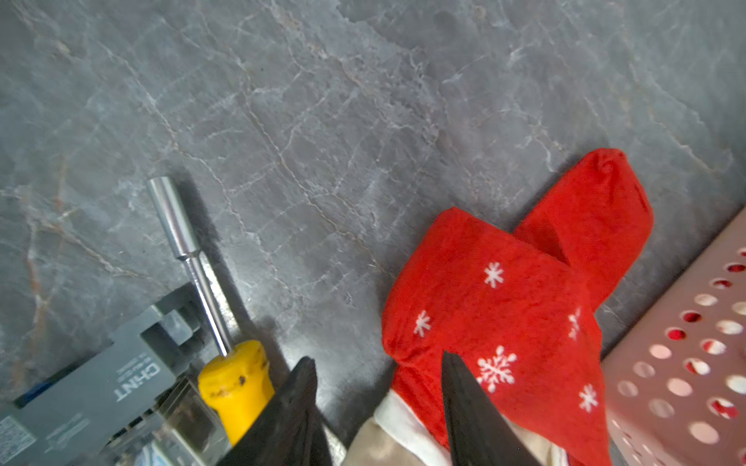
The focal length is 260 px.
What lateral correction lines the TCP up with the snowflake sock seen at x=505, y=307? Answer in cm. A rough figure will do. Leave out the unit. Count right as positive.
6
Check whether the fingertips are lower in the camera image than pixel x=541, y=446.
no
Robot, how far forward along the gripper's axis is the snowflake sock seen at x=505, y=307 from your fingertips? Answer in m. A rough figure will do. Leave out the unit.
0.03
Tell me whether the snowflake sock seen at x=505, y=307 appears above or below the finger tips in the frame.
above
